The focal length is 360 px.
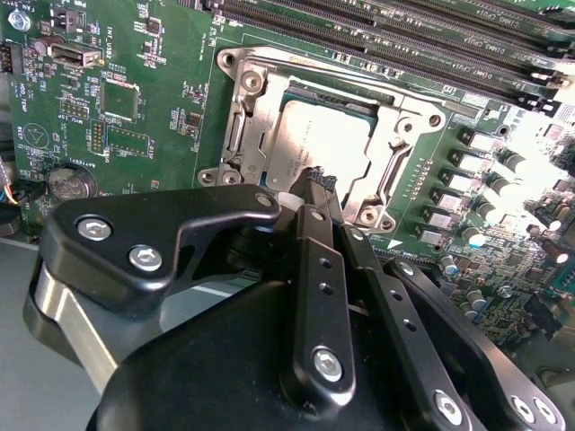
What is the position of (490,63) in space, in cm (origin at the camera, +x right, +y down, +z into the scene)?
(8.5, -6.2, 14.6)

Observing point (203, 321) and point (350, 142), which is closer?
point (203, 321)

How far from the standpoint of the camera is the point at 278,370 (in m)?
0.067

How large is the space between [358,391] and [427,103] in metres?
0.130

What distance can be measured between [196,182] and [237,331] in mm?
123

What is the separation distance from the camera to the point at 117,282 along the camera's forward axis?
0.067 m

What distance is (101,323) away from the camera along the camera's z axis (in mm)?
67

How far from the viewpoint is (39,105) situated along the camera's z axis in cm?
16.7

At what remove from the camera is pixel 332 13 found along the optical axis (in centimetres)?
14.0

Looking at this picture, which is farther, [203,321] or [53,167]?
[53,167]

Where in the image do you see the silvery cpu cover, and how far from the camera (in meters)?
(256, 126), 0.159 meters

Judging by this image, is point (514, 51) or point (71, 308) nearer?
point (71, 308)

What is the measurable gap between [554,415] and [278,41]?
15.1 cm

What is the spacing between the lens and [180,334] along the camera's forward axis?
6.6 centimetres

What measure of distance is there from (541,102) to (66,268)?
0.564 feet

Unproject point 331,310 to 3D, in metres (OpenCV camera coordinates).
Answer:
(0.010, 0.021, 0.078)

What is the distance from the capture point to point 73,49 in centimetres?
14.1

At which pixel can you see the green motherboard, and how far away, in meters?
[136, 100], 0.163 meters

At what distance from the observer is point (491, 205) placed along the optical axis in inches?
6.92
